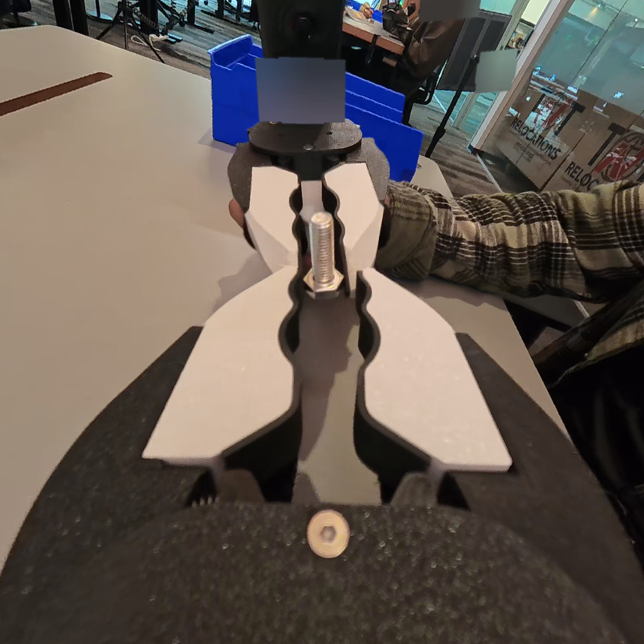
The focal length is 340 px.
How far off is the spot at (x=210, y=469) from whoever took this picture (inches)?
I'd say 2.5in.
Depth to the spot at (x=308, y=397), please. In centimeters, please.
The depth is 23.8cm.
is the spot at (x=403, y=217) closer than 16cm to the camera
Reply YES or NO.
NO
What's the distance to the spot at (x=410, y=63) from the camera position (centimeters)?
Looks like 173.4cm.
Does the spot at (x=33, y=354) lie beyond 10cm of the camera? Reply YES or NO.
YES
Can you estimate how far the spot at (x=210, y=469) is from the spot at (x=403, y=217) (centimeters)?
Roughly 29.5cm in a straight line.
